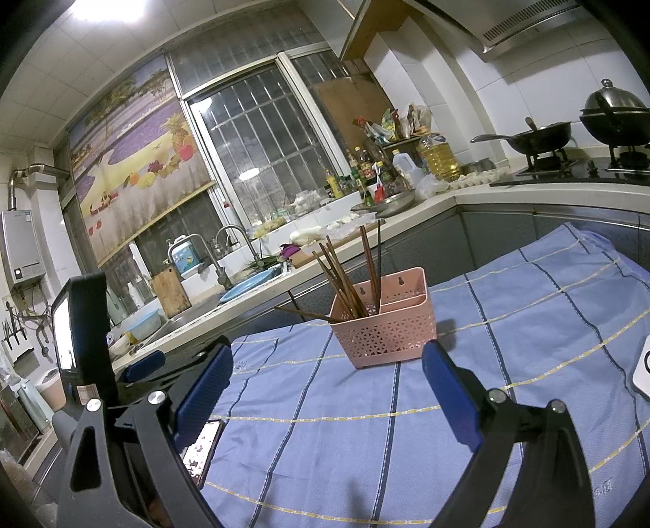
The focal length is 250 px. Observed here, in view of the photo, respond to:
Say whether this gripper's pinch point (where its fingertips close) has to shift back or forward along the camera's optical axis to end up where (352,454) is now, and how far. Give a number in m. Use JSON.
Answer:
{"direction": "forward", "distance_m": 0.136}

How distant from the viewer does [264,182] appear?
1464 millimetres

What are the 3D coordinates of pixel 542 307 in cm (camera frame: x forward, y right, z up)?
(30.1, 35.6, -4.8)

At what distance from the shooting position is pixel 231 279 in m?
1.27

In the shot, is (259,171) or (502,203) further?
(259,171)

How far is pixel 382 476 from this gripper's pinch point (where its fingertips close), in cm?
22.2

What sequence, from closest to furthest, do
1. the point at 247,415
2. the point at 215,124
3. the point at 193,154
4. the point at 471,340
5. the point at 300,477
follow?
1. the point at 300,477
2. the point at 471,340
3. the point at 247,415
4. the point at 193,154
5. the point at 215,124

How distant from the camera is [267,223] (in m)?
1.35

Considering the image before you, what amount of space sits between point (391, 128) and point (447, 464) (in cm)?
138.2

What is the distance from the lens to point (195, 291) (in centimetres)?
129.4

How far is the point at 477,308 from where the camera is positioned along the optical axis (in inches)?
16.07

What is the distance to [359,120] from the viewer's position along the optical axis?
3.732 ft

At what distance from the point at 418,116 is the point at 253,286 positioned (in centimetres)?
120.5

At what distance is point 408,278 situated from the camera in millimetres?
417

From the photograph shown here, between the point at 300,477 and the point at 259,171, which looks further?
the point at 259,171

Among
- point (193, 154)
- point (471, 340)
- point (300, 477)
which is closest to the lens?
point (300, 477)

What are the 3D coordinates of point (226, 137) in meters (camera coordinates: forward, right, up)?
(1.358, -0.663, 0.930)

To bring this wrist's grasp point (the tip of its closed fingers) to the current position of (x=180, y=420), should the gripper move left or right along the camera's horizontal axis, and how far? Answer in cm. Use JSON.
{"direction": "left", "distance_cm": 5.1}

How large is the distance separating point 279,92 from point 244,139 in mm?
423

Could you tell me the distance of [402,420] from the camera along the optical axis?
0.28m

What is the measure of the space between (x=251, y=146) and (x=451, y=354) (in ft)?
5.25

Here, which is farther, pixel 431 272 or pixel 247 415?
pixel 431 272

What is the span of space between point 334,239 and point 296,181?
2.363ft

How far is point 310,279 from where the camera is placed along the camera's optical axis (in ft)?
2.80

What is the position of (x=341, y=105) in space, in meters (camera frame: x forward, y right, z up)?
(1.295, 0.082, 1.081)

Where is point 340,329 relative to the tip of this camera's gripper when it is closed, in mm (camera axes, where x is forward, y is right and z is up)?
(263, 19, -44)

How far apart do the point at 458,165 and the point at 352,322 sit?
108.5cm
